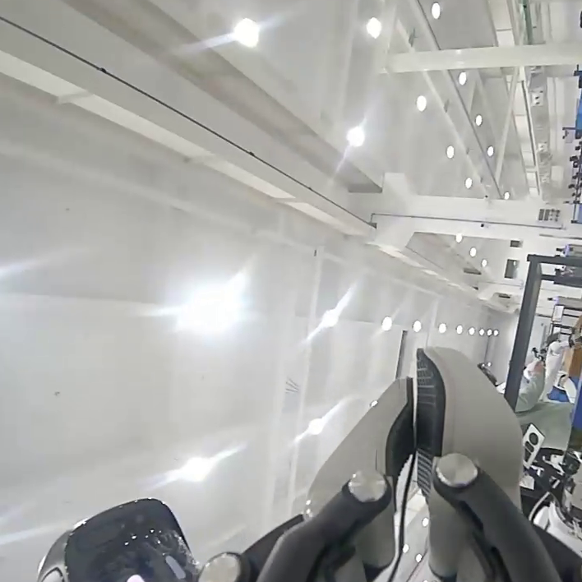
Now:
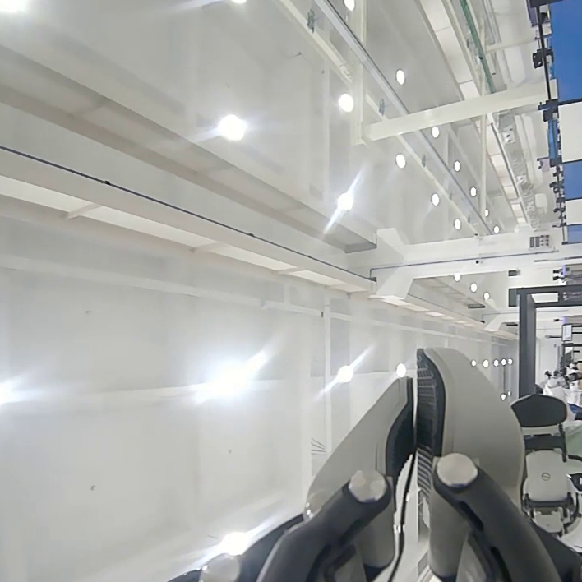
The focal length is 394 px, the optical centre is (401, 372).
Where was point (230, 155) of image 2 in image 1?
[241, 63]
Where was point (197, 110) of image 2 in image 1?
[212, 7]
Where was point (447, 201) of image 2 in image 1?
[463, 155]
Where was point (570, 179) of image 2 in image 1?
out of view
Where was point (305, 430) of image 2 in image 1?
[282, 370]
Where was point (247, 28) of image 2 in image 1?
out of view
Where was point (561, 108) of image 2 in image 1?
out of view
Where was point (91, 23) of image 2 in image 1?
out of view
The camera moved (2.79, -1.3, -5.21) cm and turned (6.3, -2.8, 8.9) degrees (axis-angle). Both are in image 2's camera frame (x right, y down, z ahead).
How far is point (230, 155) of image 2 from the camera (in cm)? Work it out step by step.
In image 1: (241, 63)
Lens distortion: too large to triangulate
Estimated depth ≈ 342.1 cm
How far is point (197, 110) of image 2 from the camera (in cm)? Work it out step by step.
In image 1: (212, 7)
Lens distortion: too large to triangulate
Estimated depth ≈ 310.3 cm
